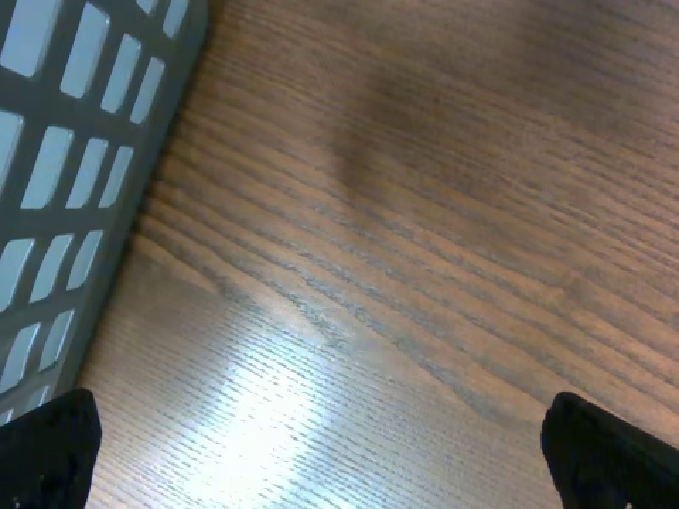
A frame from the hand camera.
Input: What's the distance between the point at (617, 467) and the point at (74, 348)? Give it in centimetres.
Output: Just about 22.0 centimetres.
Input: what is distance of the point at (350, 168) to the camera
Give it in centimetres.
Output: Roughly 22.4 centimetres.
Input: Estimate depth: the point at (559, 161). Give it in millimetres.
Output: 214 millimetres or so.
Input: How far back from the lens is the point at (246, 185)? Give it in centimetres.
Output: Depth: 23.0 centimetres.
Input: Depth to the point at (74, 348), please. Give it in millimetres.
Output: It's roughly 213 millimetres from the lens.
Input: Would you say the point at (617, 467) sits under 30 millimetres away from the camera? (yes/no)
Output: no
